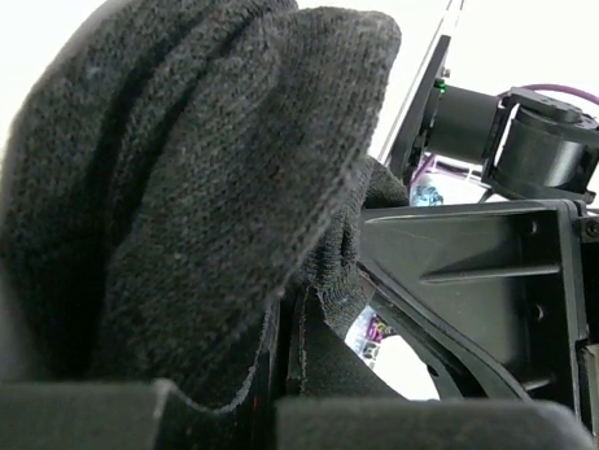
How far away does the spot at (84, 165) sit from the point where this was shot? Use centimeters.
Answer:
8.6 cm, roughly.
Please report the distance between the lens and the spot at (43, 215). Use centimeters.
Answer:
Depth: 8.2 cm.
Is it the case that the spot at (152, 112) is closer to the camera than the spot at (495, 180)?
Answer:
yes
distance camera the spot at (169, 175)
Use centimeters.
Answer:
8.7 cm or so.
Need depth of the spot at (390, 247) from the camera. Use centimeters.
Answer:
The spot at (390, 247) sits about 16.0 cm away.
